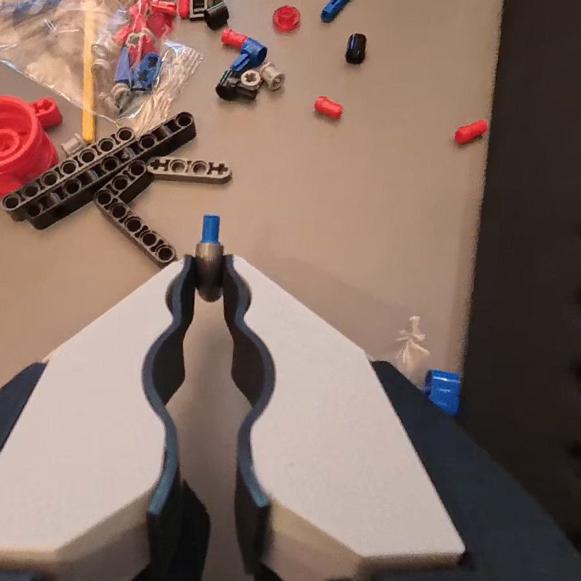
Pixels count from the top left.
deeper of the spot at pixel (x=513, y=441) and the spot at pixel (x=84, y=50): the spot at pixel (x=84, y=50)
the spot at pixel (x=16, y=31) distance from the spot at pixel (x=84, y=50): 26 mm
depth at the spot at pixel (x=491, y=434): 147 mm
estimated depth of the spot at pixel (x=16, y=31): 193 mm
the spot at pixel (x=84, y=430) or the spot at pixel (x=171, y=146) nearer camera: the spot at pixel (x=84, y=430)
